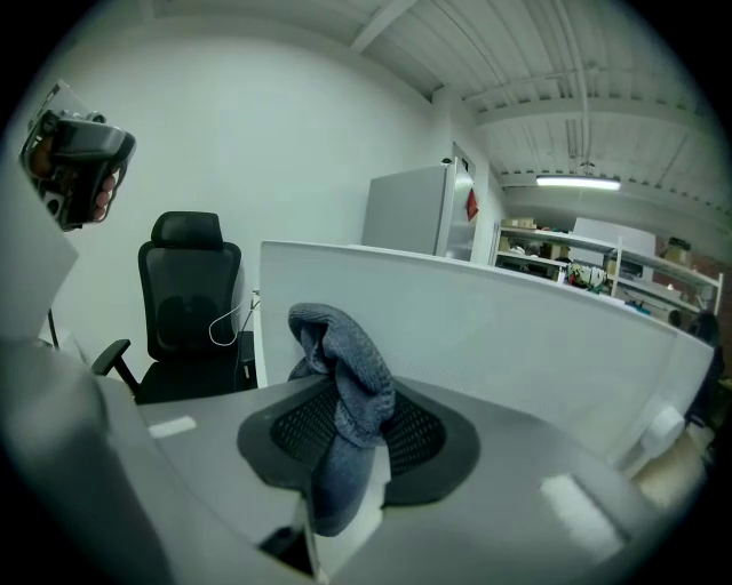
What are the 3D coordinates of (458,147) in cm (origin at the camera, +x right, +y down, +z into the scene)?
(84.6, -130.5, 119.1)

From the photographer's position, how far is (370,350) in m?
0.08

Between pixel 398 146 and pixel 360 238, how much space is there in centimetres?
84.1

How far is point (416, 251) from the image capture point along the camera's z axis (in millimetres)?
809

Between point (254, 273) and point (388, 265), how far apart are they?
100.8cm

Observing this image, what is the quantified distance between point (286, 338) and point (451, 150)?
1800 millimetres

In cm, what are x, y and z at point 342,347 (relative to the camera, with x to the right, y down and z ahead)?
(-1.2, 2.9, 8.5)

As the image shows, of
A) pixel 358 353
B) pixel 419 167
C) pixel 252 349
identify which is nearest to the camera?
pixel 358 353

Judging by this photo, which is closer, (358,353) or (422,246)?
(358,353)

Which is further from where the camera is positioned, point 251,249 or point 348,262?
point 251,249

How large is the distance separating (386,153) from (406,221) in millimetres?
728

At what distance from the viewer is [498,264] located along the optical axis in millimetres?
2717

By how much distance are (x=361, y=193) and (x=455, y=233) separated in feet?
2.29

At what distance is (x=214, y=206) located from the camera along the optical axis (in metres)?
0.67

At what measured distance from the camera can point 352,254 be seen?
0.11 metres

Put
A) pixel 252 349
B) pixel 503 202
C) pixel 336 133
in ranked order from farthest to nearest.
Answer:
pixel 503 202 > pixel 336 133 > pixel 252 349

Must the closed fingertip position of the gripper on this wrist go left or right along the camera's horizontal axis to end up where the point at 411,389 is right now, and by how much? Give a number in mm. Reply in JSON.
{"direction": "right", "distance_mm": 29}

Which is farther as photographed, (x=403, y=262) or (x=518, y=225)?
(x=518, y=225)

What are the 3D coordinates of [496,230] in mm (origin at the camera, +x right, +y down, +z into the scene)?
(2246, -1038, 2438)

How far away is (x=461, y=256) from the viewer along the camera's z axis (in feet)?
2.91

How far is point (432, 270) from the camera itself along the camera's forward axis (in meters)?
0.09

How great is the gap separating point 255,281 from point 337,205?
0.69 m

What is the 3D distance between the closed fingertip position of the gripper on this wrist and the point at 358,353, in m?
0.03

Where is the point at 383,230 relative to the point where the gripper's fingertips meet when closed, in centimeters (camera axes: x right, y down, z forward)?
(11.3, -39.9, 84.1)

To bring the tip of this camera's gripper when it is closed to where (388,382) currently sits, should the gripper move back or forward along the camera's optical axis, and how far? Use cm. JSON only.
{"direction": "back", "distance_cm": 2.8}

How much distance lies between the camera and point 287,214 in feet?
2.92

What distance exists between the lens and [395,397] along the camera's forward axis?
7.8 centimetres
